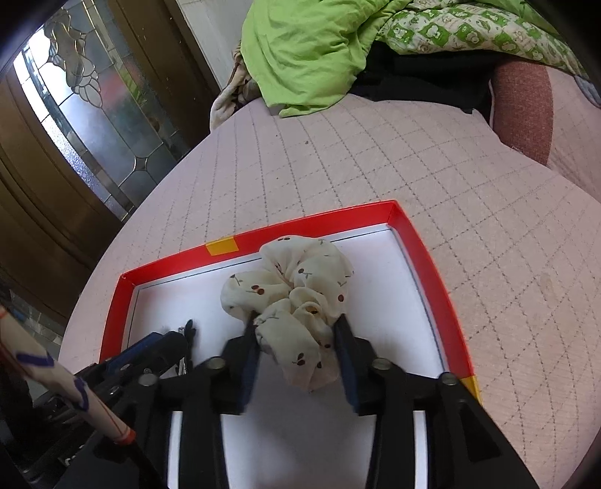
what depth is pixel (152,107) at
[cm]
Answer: 52.5
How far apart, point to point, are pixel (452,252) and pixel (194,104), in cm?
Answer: 89.3
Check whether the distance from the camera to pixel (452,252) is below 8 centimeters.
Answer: No.
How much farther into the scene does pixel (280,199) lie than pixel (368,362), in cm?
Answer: 15.1
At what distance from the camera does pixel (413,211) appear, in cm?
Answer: 17.8
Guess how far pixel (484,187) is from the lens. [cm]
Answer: 17.1
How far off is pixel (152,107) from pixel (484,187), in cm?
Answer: 86.9
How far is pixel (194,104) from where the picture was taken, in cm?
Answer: 64.1
